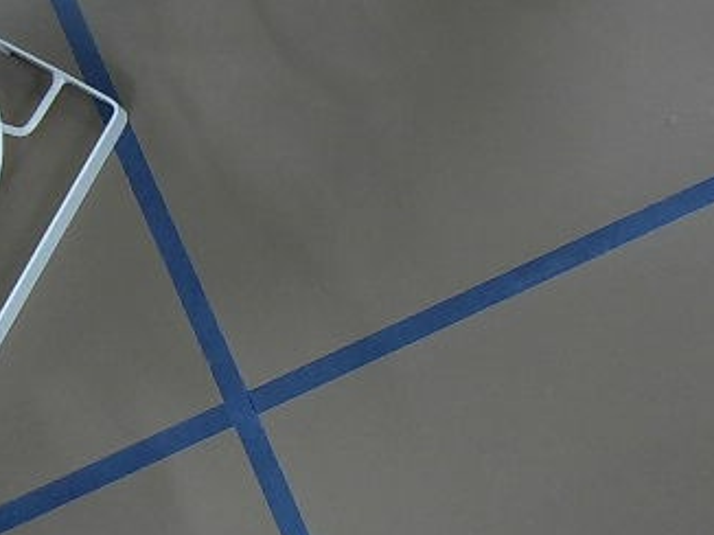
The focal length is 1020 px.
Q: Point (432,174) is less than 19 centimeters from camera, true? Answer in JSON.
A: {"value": false}
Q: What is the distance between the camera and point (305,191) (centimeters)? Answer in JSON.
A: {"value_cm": 42}
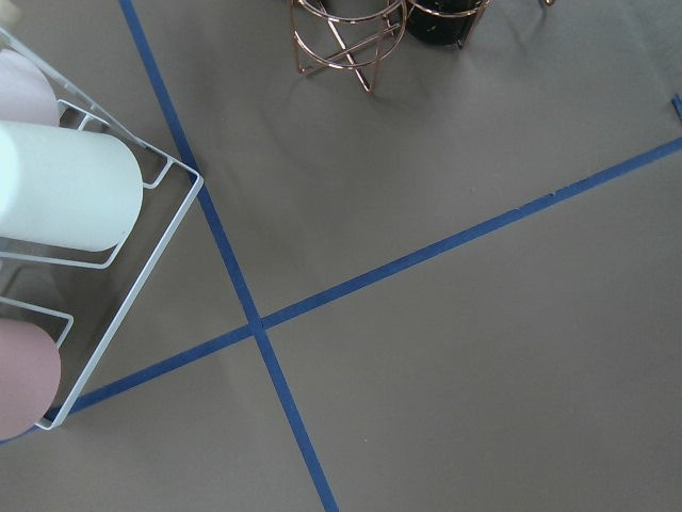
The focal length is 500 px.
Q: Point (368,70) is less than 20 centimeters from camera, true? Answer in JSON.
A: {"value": false}
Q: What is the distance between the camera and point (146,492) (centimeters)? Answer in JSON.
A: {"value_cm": 39}
